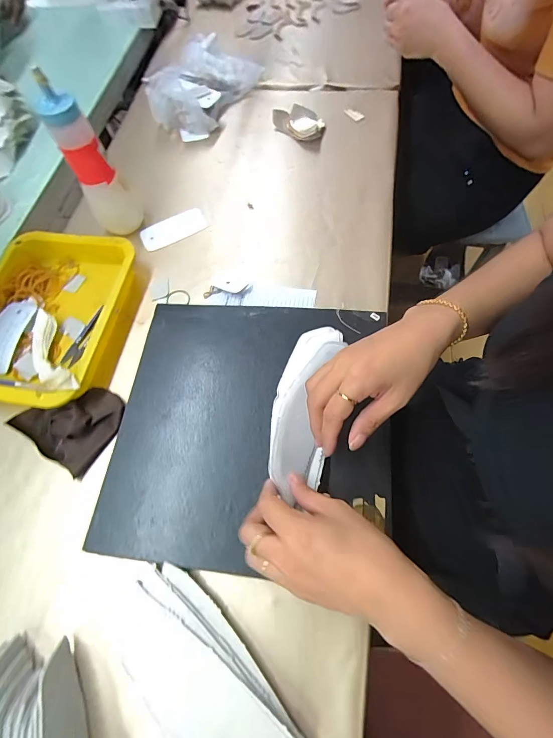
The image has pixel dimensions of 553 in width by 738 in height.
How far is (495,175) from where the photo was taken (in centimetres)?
63.9

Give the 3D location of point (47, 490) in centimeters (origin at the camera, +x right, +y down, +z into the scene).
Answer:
(-25.8, 13.8, 38.0)

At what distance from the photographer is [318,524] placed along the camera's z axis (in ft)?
0.792

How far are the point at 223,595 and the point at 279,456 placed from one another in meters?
0.152

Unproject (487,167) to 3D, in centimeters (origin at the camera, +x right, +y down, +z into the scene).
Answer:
(39.8, -38.1, 63.5)

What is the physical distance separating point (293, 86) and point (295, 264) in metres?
0.437

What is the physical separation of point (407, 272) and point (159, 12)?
0.903 m

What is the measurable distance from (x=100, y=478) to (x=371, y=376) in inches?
12.82

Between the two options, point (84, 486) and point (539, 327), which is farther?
point (84, 486)

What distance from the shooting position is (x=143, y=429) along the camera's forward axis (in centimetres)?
38.6

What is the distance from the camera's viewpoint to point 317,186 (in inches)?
22.03

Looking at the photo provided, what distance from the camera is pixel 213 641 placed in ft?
0.993

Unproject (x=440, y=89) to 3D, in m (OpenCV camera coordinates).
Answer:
(0.319, -0.543, 0.654)

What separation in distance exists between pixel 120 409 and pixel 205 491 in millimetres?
152

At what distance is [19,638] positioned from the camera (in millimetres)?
324

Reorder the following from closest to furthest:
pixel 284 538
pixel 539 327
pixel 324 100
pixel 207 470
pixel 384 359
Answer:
1. pixel 539 327
2. pixel 284 538
3. pixel 384 359
4. pixel 207 470
5. pixel 324 100

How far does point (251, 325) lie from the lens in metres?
0.431

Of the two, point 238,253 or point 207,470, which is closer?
point 207,470

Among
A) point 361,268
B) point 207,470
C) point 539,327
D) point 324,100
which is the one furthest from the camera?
point 324,100

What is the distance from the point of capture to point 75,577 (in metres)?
0.350

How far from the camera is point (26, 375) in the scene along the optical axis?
0.438 metres

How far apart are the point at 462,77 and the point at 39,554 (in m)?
0.899

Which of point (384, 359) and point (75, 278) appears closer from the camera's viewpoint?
point (384, 359)
